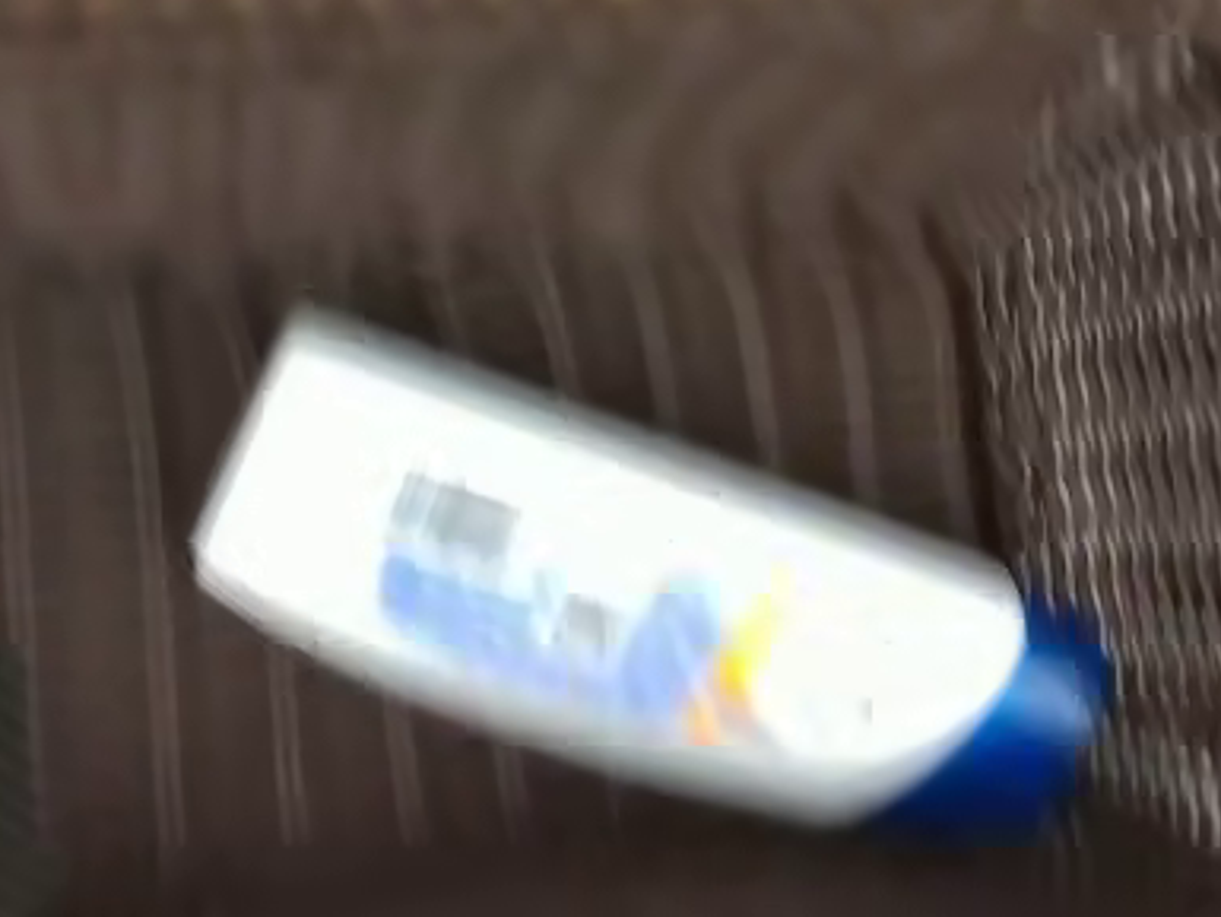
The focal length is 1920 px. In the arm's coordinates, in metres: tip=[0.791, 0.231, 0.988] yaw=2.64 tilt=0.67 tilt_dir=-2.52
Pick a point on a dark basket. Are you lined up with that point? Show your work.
Dark basket: pixel (1140, 318)
Going straight down, the gripper lands at: (147, 605)
Error right in the picture ≈ 0.194 m
Error up in the picture ≈ 0.056 m
Picture right, in the arm's axes = (cos(yaw), sin(yaw)) = (cos(2.64), sin(2.64)) = (-0.877, 0.481)
Picture up, in the arm's axes = (-sin(yaw), cos(yaw)) = (-0.481, -0.877)
Move = error right * picture right + error up * picture up = 0.194 * (-0.877, 0.481) + 0.056 * (-0.481, -0.877) = (-0.197, 0.044) m
Target = tip + move = (0.791, 0.231) + (-0.197, 0.044) = (0.594, 0.275) m
Distance to move = sqrt((-0.197)^2 + 0.044^2) = 0.202 m
Lined up (within 0.02 m)? 0.202 >= 0.02, so no
